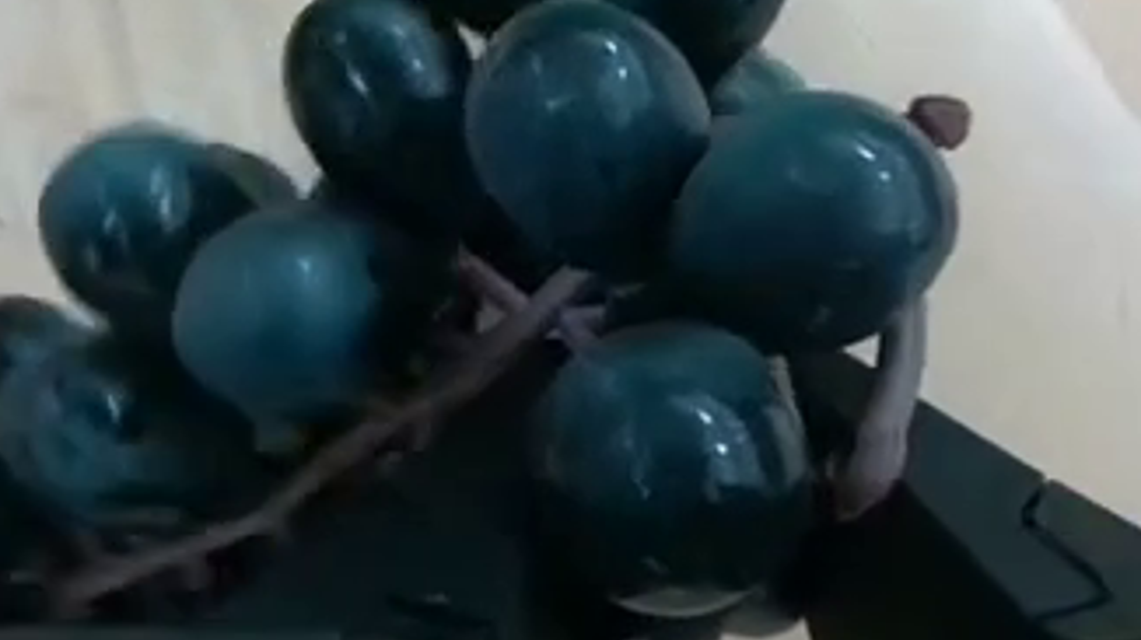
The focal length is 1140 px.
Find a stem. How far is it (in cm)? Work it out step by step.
Position in the image: (873, 459)
Endpoints: (856, 516), (923, 303)
Size in the image = √((923 − 856)² + (516 − 303)²) = 223 px
Real size ≈ 1.6 cm
Distance from the camera = focal length × real size ÷ size in the image = 1140 × 1.6 ÷ 223 = 8.2 cm
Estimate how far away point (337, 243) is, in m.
0.094
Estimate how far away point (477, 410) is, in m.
0.088
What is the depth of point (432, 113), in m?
0.096
